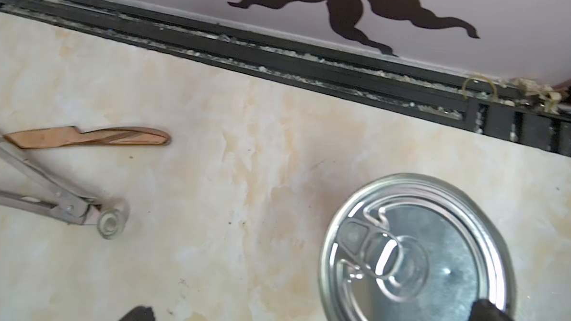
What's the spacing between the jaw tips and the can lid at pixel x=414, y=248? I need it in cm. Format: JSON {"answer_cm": 7.6}
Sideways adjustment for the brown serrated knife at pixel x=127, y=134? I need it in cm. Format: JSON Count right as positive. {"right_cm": -17.1}
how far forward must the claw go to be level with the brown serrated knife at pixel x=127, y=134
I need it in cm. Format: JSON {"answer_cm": 21.6}
